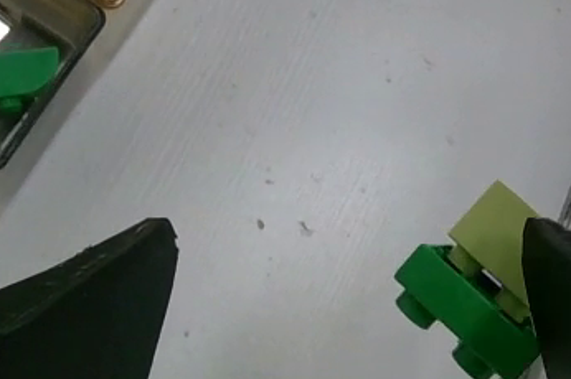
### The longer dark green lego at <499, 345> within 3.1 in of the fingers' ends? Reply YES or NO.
YES

